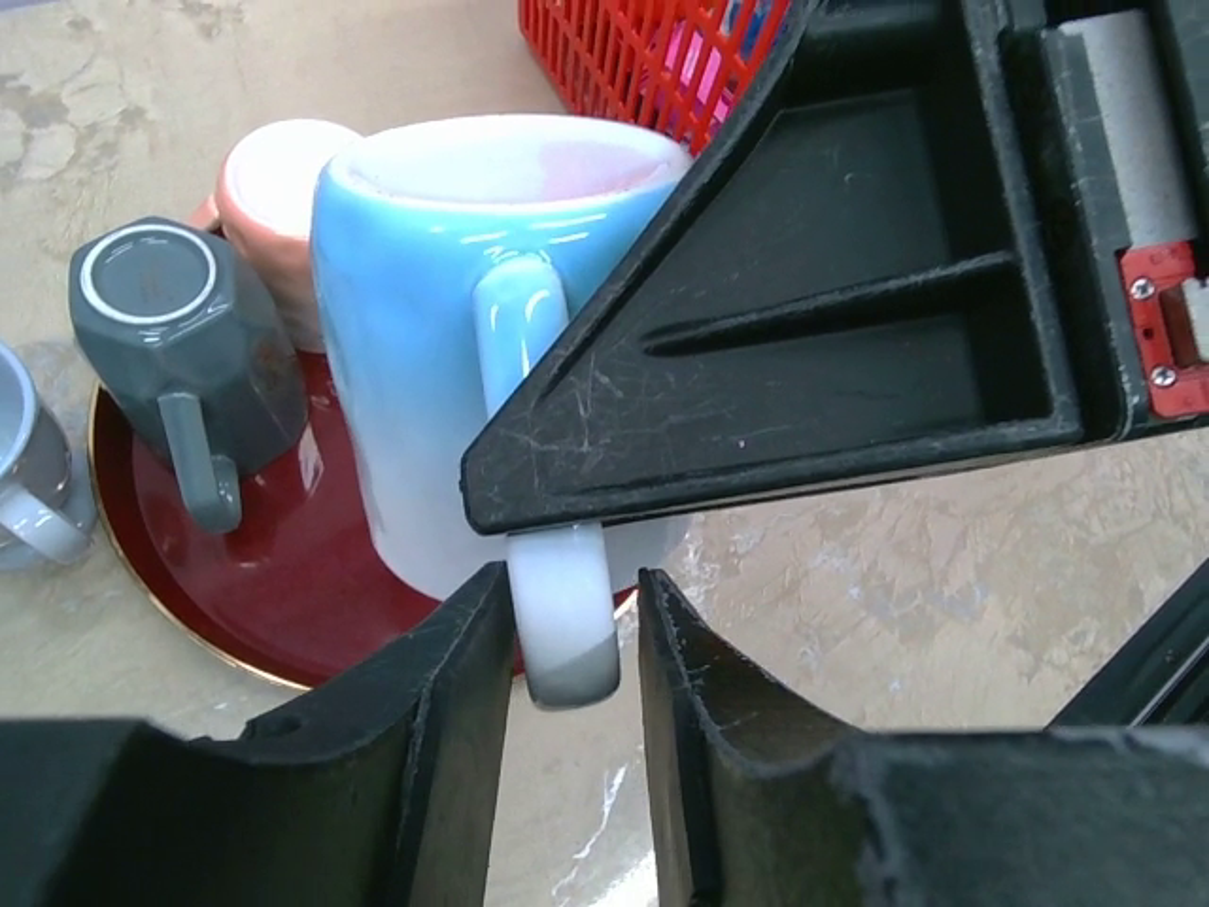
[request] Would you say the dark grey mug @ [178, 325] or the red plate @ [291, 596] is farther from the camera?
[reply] The red plate.
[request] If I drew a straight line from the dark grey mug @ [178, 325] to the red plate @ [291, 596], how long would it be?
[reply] ~14.0 cm.
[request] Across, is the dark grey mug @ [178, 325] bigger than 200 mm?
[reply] No.
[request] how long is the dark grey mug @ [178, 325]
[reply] ~12.2 cm.
